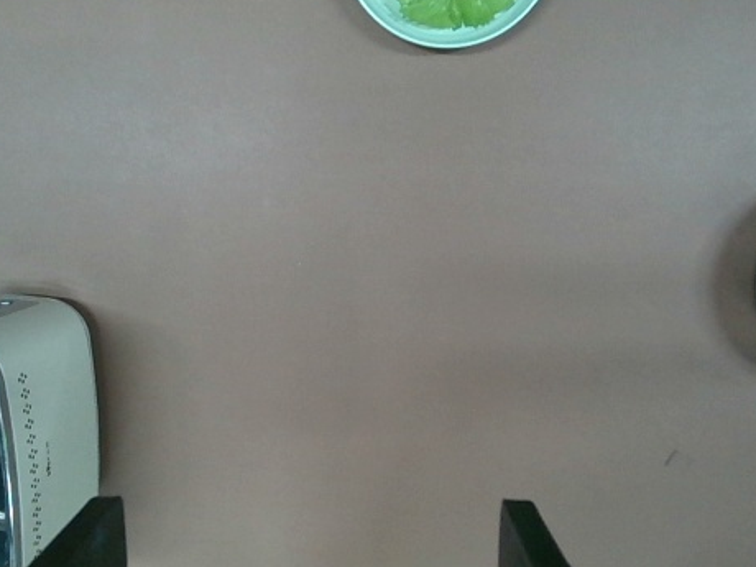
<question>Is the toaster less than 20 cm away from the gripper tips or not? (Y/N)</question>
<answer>N</answer>
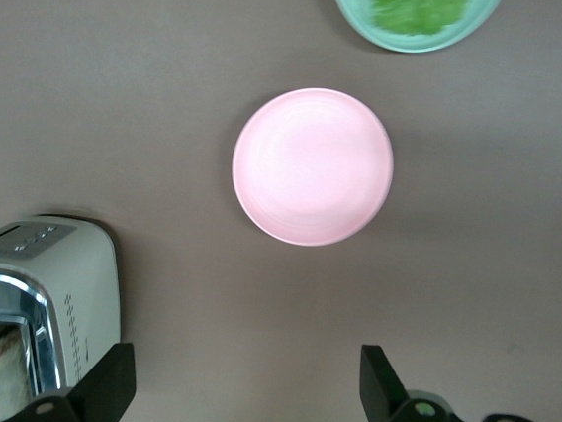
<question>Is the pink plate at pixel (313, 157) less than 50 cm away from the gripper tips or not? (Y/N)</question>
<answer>Y</answer>
